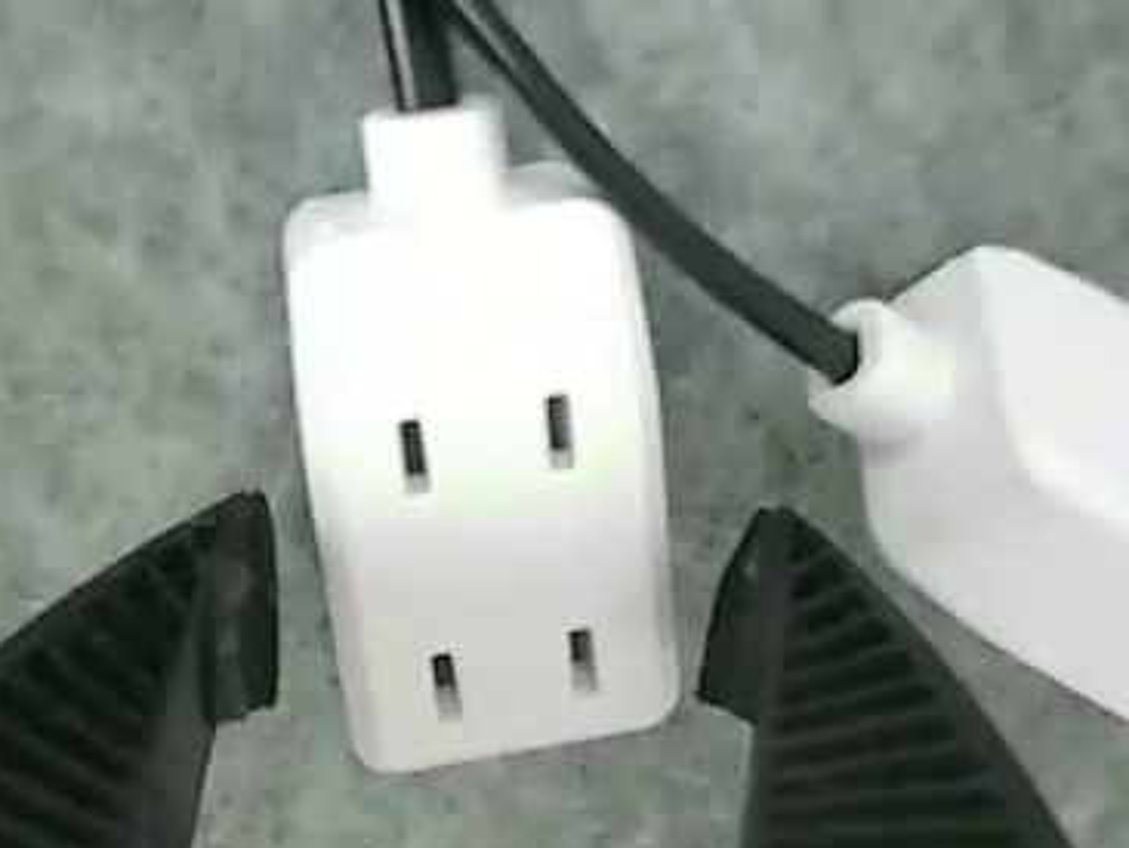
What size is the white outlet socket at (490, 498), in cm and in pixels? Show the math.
Real span ≈ 5.8 cm
Opposite edges: (436, 114), (527, 752)
Apparent span = √((527 - 436)² + (752 - 114)²) = 644 px
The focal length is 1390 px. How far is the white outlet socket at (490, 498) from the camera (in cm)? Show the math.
Depth = focal length · real span / apparent span = 1390 · 5.8 / 644 = 12.5 cm
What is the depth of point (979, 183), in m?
0.134
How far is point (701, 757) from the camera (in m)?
0.154
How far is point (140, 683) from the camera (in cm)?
10.3
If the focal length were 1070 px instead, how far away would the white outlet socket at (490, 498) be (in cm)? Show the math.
Depth = focal length · real span / apparent span = 1070 · 5.8 / 644 = 9.6 cm
